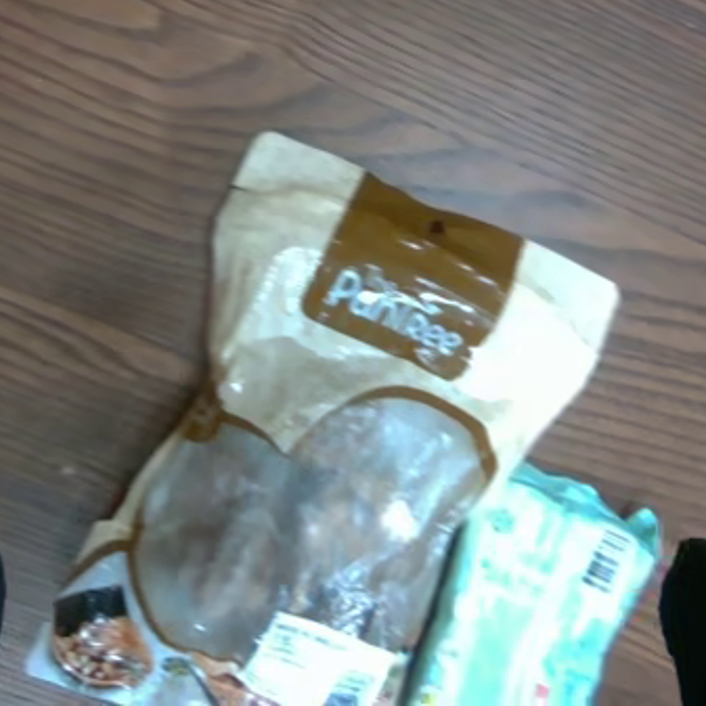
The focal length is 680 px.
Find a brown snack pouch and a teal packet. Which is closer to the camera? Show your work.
Brown snack pouch: pixel (353, 424), depth ~ 24.6 cm
Teal packet: pixel (531, 602), depth ~ 27.0 cm
Comparison: 24.6 < 27.0
Closer: brown snack pouch
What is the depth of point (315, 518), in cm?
24.6
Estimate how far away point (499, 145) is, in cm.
27.9
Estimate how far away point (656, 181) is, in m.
0.287
